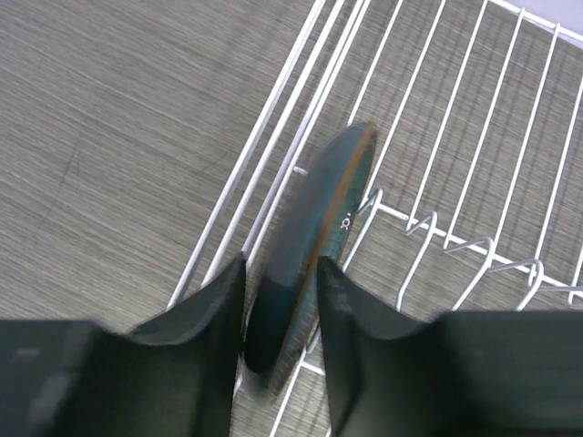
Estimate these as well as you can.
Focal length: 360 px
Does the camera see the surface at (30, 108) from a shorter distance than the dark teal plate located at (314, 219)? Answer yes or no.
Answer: No
